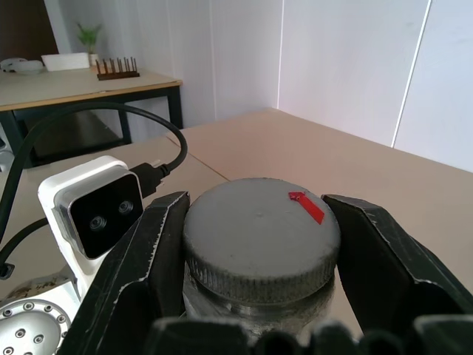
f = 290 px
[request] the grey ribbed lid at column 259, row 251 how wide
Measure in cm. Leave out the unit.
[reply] 4.2
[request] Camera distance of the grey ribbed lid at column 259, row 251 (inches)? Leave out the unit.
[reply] 2.9
